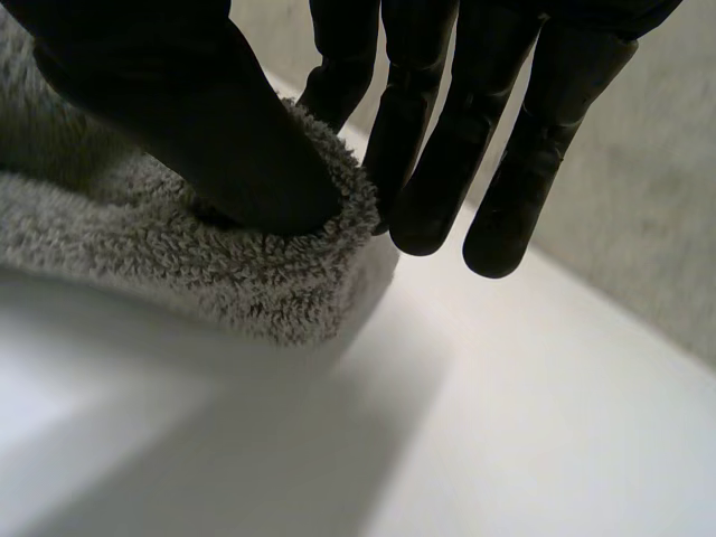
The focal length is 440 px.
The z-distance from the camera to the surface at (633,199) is 557 mm.
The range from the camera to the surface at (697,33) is 494 mm.
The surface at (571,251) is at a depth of 604 mm.
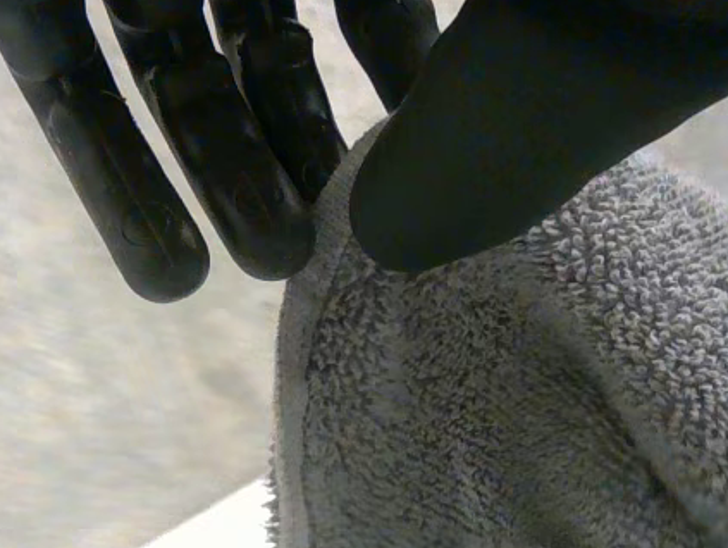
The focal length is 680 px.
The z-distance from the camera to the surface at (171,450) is 613 mm.
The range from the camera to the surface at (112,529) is 588 mm.
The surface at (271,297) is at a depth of 657 mm.
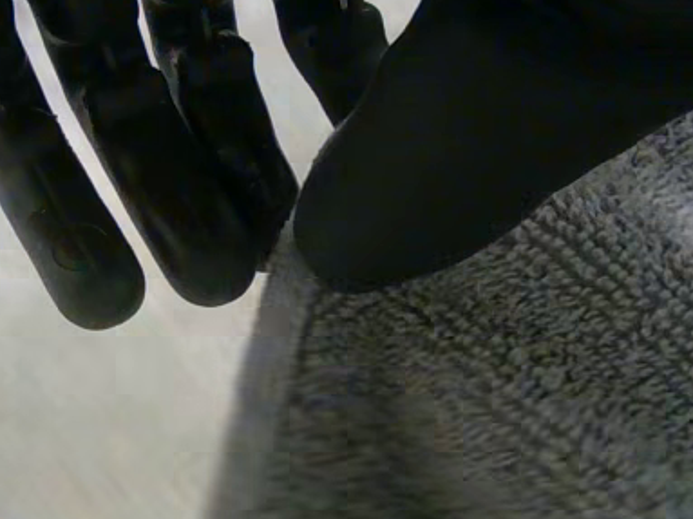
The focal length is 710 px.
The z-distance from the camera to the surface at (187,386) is 555 mm.
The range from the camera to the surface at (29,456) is 525 mm.
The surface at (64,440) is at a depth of 533 mm.
